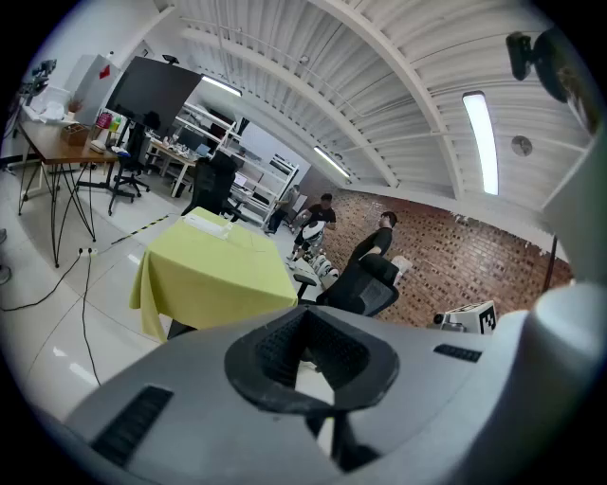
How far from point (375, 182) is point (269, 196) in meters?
3.314

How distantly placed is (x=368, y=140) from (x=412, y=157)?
875mm

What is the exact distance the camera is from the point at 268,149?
5648 mm

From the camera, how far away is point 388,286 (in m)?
0.935

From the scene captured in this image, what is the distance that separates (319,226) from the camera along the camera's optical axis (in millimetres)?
2394

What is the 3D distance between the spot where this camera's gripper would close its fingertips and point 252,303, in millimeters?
505

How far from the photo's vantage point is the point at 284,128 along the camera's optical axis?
3.355 meters

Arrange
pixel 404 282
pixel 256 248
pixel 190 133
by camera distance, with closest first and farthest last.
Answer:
pixel 256 248
pixel 404 282
pixel 190 133

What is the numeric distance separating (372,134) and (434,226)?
190.7 centimetres

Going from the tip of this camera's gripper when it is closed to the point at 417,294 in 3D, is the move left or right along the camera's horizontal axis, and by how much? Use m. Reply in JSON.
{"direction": "right", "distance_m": 1.603}

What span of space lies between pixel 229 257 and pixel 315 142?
3.970m

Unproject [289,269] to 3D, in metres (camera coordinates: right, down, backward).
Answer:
(-0.277, 0.593, -2.622)

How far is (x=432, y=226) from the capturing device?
1867 millimetres

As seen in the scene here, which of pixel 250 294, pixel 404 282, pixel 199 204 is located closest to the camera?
pixel 250 294

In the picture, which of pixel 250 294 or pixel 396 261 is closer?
pixel 250 294

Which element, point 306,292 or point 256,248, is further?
point 306,292

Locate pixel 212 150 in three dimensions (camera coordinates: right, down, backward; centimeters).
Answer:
(-284.0, -272.5, -359.3)

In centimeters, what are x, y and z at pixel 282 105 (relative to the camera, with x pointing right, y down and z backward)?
(-52.0, -307.1, -260.2)

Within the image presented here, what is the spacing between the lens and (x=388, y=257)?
2316 mm

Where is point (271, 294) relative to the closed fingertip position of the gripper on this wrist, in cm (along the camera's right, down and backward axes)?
(-13.9, 17.3, -43.3)

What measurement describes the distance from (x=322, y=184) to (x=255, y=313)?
613.4cm

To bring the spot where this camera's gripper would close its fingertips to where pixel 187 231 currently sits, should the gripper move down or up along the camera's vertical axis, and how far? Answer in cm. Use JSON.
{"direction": "up", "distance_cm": 8.0}

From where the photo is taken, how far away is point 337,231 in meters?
3.812

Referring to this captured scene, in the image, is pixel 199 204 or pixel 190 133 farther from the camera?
pixel 190 133

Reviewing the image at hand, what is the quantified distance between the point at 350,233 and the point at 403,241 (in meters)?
1.331

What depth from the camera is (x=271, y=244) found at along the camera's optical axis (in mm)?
1030

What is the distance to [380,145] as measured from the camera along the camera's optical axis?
7.263 feet
